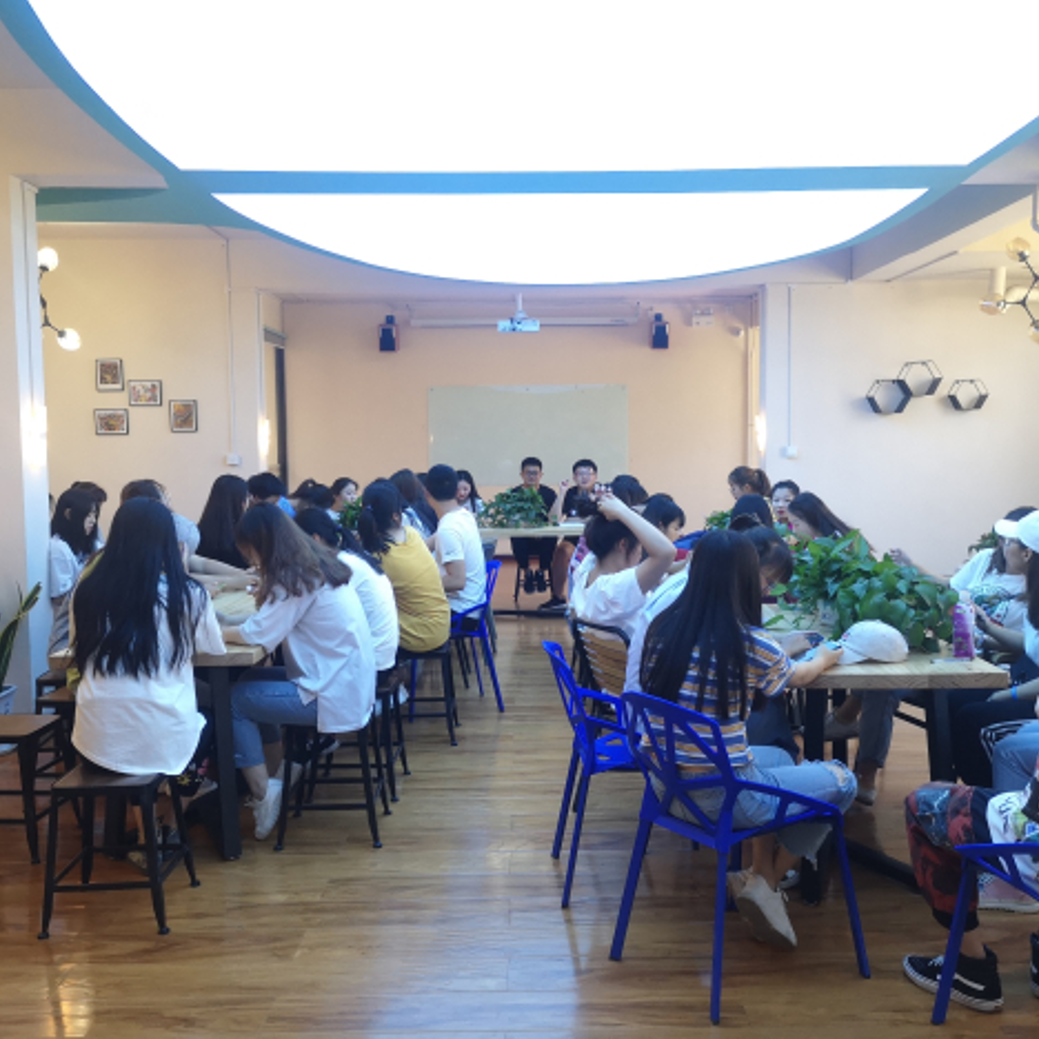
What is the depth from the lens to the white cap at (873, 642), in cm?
411.2
